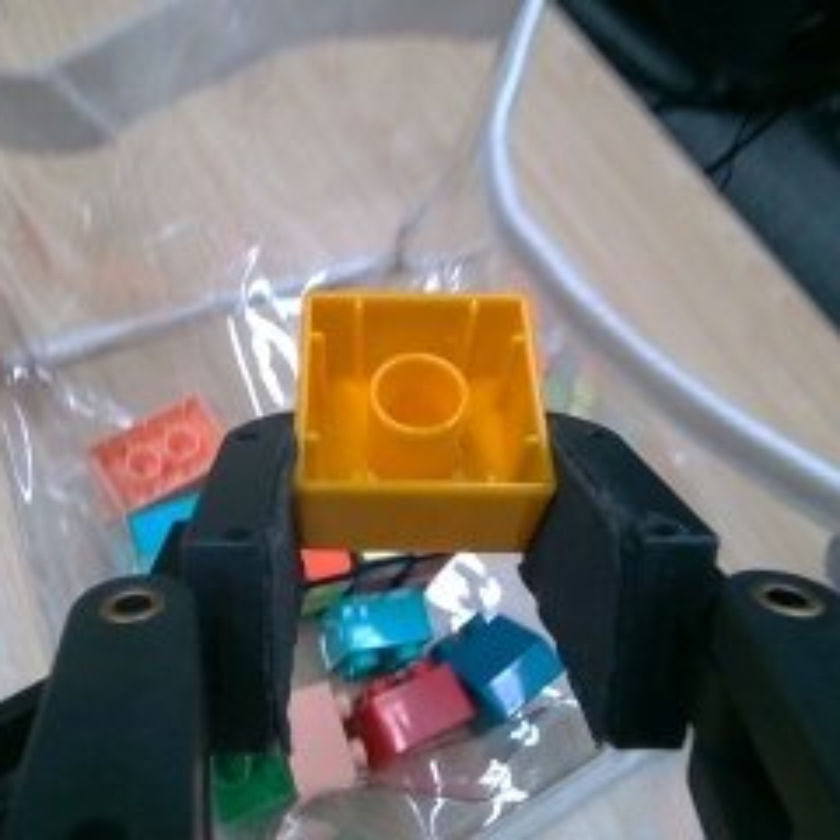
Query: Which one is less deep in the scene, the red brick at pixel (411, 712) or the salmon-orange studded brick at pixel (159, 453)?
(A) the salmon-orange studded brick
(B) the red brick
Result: B
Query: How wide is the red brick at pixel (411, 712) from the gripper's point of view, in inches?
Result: 0.9 inches
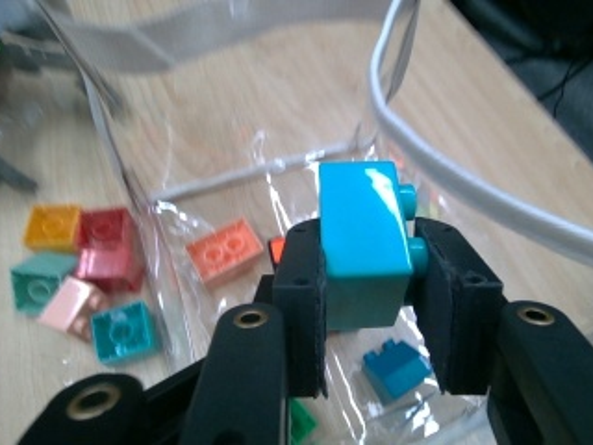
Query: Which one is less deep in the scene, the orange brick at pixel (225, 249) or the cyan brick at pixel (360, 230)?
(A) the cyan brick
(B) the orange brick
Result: A
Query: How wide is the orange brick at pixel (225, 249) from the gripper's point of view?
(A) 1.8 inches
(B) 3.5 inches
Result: A
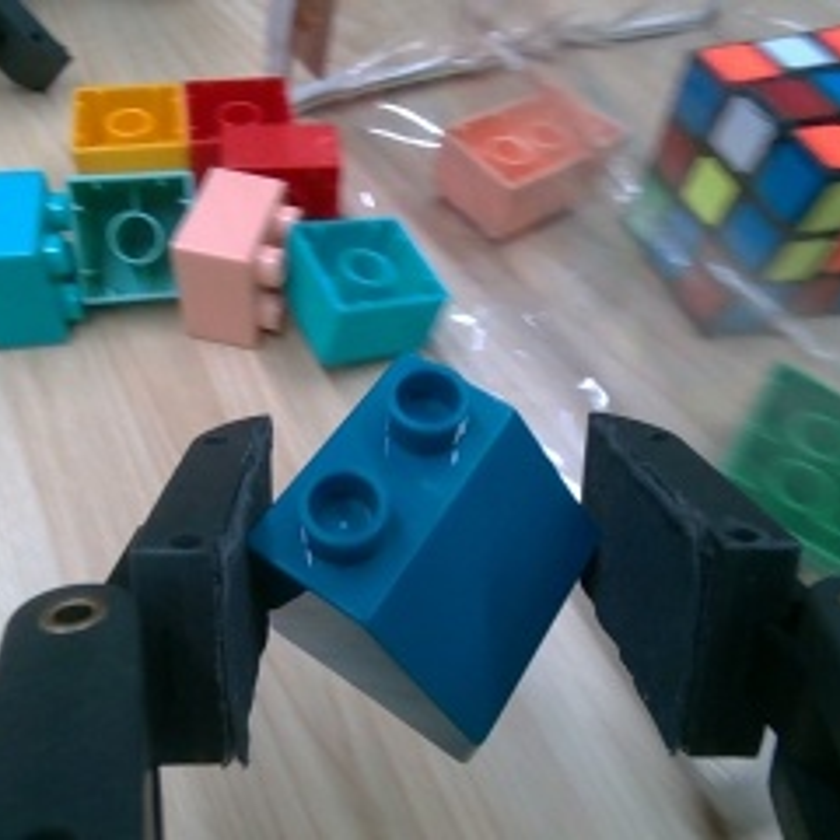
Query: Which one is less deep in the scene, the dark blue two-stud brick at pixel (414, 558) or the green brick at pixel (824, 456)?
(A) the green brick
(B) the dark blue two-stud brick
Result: B
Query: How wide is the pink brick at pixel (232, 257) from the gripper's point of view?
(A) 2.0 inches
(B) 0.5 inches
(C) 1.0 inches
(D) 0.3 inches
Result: C
